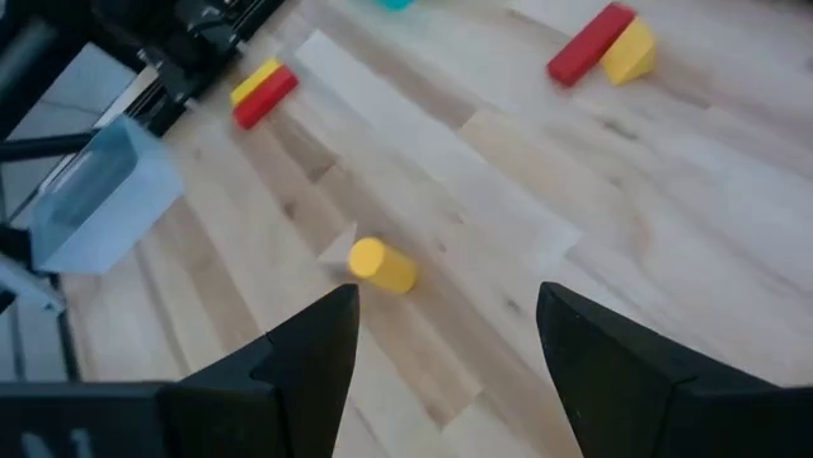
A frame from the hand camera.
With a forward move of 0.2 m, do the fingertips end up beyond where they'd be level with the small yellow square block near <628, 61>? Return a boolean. False
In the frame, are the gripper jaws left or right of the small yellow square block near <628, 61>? Left
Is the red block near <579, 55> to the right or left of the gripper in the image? Right
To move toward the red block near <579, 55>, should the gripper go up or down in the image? Up
